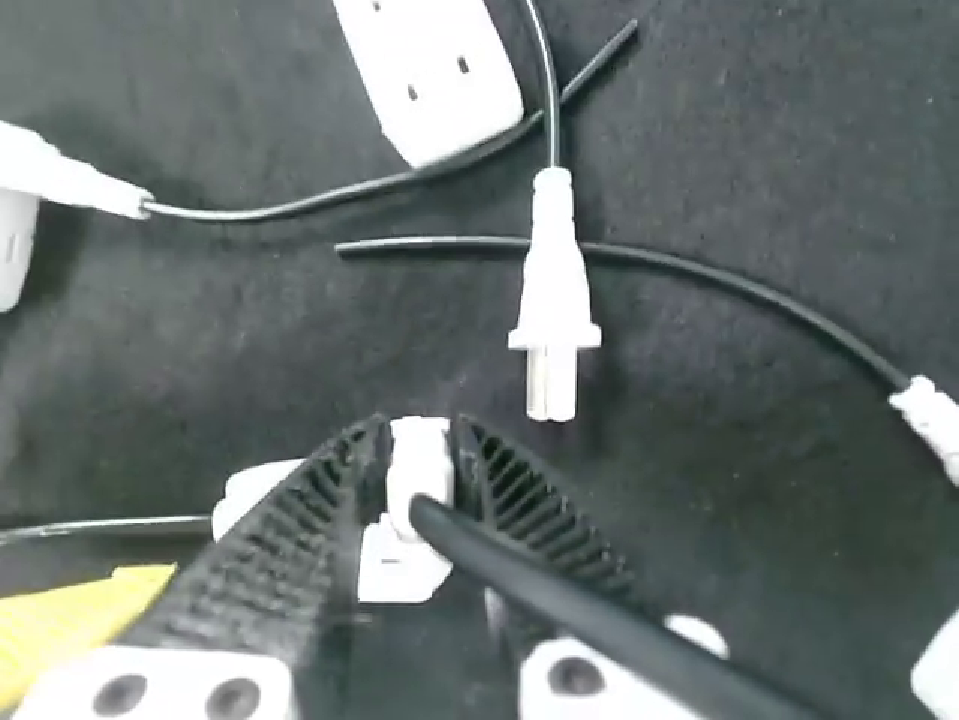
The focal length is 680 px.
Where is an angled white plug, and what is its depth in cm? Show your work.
Pixel: (430, 59)
Opposite edges: (365, 88), (497, 35)
Size in pixels = sqrt((497 - 365)**2 + (88 - 35)**2) = 142 px
Physical size ~ 3.1 cm
Depth = focal length * physical size / size in pixels = 680 * 3.1 / 142 = 14.8 cm
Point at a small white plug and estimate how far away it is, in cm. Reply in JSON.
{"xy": [558, 326], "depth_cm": 13.7}
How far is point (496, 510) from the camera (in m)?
0.106
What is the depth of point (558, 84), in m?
0.155
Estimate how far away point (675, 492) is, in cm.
14.7
